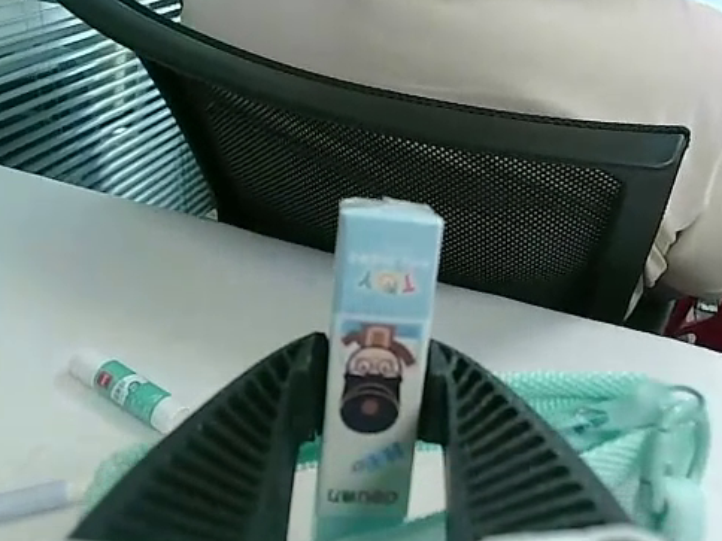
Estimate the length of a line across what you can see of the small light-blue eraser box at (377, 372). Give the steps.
Real size ≈ 1.8 cm
Endpoints: (329, 368), (424, 376)
Size in the image = √((424 − 329)² + (376 − 368)²) = 95 px
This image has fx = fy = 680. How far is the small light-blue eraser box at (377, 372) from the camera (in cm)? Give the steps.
Distance from the camera = focal length × real size / size in the image = 680 × 1.8 / 95 = 12.9 cm
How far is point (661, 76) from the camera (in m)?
0.415
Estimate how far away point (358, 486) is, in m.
0.129
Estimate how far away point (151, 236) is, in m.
0.521
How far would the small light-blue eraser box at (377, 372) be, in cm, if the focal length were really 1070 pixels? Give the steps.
Distance from the camera = focal length × real size / size in the image = 1070 × 1.8 / 95 = 20.3 cm
